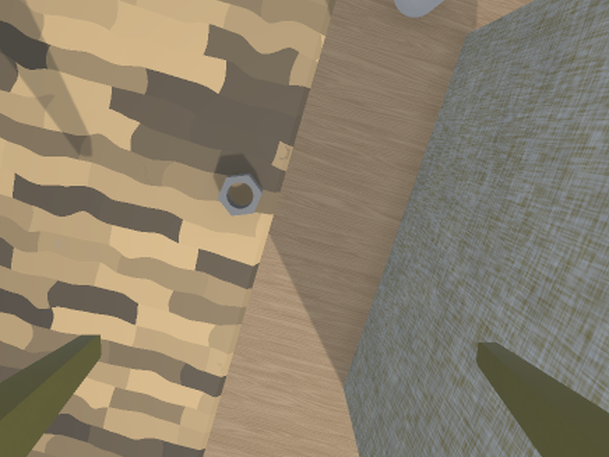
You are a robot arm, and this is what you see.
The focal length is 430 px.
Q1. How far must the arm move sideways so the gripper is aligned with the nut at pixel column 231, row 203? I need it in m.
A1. 0.019 metres to the left

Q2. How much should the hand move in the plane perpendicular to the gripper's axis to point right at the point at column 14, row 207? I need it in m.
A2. 0.095 metres to the left / 0.027 metres up

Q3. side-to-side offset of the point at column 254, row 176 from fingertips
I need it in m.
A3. 0.012 metres to the left

